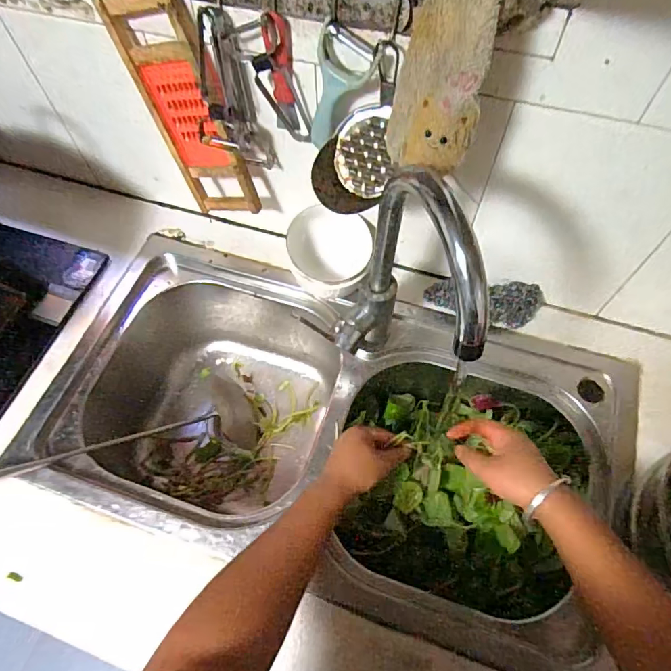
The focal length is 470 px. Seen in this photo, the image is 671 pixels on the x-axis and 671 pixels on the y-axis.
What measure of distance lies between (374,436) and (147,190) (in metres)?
0.529

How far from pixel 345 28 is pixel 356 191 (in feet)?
0.486

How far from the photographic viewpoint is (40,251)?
2.269 feet

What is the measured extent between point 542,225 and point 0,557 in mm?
730

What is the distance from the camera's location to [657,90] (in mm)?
397

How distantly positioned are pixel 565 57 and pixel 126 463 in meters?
0.746

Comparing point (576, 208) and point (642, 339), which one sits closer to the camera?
point (576, 208)

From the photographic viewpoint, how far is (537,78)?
42.0 cm

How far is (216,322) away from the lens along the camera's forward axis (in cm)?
81.6

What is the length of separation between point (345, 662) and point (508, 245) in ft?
1.655

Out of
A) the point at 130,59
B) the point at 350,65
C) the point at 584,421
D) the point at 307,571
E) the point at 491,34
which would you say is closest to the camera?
the point at 491,34

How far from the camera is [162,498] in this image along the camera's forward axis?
56.0cm

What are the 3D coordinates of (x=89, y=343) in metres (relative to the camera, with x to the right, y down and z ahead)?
(-0.343, 0.011, 0.657)

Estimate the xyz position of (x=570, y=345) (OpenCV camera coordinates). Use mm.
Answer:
(307, 14, 620)

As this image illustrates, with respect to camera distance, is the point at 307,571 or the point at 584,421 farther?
the point at 584,421

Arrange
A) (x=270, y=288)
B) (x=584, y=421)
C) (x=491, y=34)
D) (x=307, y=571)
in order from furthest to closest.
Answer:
(x=270, y=288) > (x=584, y=421) > (x=307, y=571) > (x=491, y=34)

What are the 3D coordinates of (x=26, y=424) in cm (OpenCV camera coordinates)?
(-39.7, 11.4, 60.3)

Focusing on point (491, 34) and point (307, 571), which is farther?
point (307, 571)

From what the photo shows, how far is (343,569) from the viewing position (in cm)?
50.6

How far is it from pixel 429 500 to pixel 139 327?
480mm

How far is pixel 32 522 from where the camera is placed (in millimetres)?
545

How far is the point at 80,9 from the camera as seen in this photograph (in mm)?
508

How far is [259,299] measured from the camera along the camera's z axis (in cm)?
72.5
